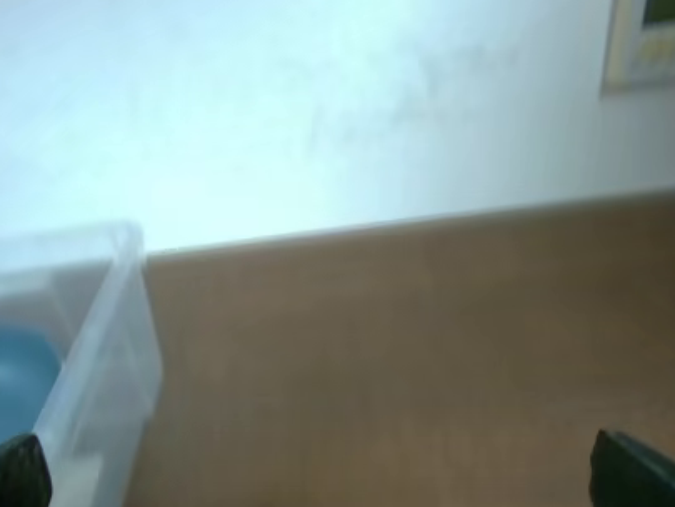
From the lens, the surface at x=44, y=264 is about 43.6 centimeters away.
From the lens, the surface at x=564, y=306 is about 50.4 centimeters away.
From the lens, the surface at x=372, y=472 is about 36.7 centimeters away.
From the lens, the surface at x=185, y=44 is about 57.0 centimeters away.
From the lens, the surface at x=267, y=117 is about 61.2 centimeters away.
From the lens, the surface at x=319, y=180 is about 65.0 centimeters away.
